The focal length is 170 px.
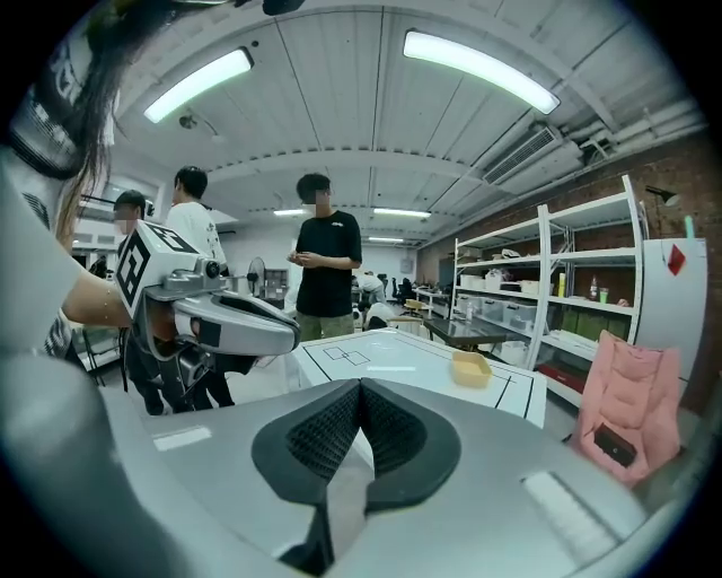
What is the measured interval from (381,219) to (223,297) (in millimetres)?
5252

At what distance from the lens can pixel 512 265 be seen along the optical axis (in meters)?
2.210

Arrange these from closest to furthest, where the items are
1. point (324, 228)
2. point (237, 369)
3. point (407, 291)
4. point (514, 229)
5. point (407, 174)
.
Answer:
point (237, 369) → point (324, 228) → point (514, 229) → point (407, 174) → point (407, 291)

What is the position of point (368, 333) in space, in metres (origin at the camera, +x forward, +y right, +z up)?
(0.913, 0.038, -0.231)

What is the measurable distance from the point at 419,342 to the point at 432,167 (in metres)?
2.597

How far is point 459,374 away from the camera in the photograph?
44.0cm

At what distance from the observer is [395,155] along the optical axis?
6.824 feet

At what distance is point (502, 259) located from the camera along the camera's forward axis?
2129 millimetres

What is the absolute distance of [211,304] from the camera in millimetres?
115

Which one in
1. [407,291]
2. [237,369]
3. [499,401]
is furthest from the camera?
[407,291]

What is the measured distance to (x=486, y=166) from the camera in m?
1.963

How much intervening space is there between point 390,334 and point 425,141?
8.181 ft

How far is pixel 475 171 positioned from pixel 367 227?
12.396 feet

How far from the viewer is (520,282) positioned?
1.836 m

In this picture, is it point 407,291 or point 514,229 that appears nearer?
point 514,229

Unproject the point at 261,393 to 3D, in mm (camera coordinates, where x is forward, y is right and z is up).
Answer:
(1391, -987, -1006)

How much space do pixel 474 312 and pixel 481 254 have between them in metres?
1.593

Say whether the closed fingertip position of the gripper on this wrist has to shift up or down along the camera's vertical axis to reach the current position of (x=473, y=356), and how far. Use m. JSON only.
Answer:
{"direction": "down", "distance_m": 0.192}

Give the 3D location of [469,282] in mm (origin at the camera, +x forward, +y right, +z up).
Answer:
(2893, 2039, 159)

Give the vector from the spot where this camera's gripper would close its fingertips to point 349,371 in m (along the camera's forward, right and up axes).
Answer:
(0.423, -0.033, -0.212)

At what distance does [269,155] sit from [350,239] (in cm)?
235.5

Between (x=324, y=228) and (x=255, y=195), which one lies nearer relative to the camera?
(x=324, y=228)

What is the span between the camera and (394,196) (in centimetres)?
354.3

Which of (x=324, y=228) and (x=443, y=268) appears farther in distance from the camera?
(x=443, y=268)

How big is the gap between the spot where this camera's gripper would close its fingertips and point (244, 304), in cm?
13.8

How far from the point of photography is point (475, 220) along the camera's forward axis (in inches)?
135.06

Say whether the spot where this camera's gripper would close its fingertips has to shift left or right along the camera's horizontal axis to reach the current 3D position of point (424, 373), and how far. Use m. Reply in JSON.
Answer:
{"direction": "right", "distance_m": 0.224}
